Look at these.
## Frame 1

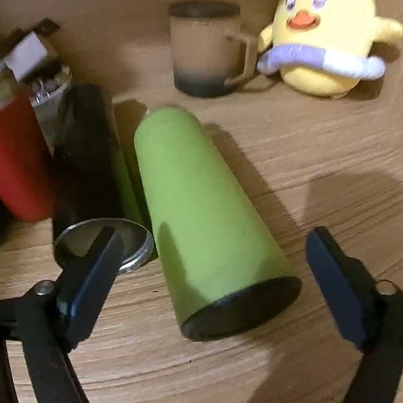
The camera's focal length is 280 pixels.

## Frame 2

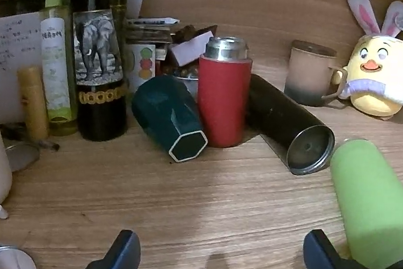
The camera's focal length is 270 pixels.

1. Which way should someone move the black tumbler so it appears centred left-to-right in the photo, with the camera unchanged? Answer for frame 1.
right
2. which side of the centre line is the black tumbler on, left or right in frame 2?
right
